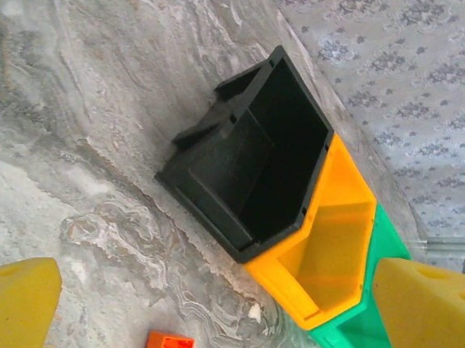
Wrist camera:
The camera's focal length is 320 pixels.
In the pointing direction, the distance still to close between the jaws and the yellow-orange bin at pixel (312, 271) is 21.6 centimetres.
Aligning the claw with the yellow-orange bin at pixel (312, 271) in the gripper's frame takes 11.8 centimetres to the right and 21.6 centimetres down.
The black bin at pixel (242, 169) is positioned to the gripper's right.
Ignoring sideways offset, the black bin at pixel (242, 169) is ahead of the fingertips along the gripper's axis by 25.3 centimetres.
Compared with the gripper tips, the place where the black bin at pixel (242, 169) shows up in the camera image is higher.
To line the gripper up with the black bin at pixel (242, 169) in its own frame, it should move 3.1 centimetres to the right and 9.7 centimetres down.
